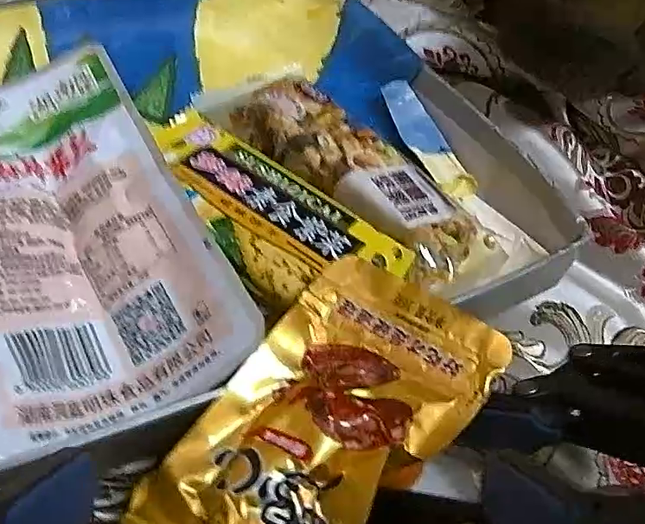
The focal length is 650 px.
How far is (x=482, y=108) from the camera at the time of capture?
0.358 m

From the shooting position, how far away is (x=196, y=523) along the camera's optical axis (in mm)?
149

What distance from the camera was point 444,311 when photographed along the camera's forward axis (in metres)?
0.181

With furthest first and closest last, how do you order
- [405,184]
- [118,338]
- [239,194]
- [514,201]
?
[514,201]
[405,184]
[239,194]
[118,338]

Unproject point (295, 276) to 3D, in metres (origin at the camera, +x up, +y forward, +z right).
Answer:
(-0.005, 0.203, -0.009)

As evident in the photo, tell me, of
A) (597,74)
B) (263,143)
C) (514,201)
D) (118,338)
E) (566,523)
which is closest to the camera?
(566,523)

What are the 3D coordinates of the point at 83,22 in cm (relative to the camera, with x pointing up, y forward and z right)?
(13.2, 31.5, -12.8)

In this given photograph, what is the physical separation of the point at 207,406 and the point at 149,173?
0.083 m

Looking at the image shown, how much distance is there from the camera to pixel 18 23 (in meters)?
0.298

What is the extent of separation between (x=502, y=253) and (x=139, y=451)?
0.530 feet

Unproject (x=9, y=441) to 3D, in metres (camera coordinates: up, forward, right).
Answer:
(-0.045, 0.145, -0.080)

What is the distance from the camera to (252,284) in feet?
0.653

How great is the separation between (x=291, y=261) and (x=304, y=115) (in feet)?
0.302

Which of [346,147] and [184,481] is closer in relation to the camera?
[184,481]

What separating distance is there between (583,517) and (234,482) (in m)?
0.090

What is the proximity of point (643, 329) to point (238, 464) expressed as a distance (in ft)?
0.778

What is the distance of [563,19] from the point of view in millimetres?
304

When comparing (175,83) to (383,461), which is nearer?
(383,461)

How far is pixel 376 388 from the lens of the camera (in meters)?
0.170

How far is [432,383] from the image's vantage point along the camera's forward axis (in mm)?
169

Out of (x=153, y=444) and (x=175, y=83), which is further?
(x=175, y=83)

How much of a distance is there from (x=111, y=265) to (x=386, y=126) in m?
0.185

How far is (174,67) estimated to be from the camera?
33.3 cm
